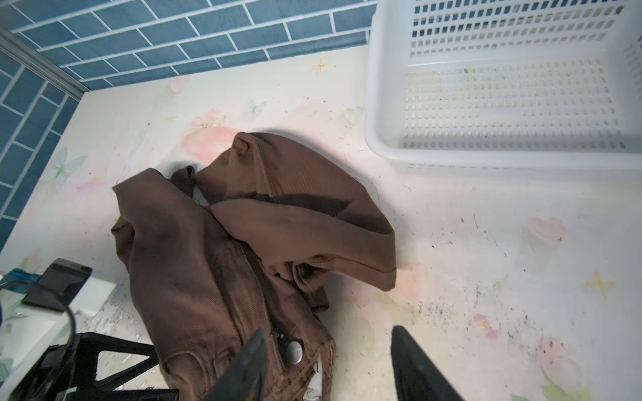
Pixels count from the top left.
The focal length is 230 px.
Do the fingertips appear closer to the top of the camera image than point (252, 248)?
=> No.
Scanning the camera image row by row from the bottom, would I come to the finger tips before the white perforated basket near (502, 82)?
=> Yes.
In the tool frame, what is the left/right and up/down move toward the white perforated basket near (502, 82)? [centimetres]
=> Move the gripper 27.0 cm to the right and 9.4 cm up.
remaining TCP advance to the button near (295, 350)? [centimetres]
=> I'd say 7.2 cm.
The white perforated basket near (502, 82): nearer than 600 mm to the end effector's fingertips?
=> yes
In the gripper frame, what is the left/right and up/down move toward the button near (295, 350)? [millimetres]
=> The sideways and vertical offset from the gripper's axis to the button near (295, 350) is 27 mm to the left and 117 mm down.
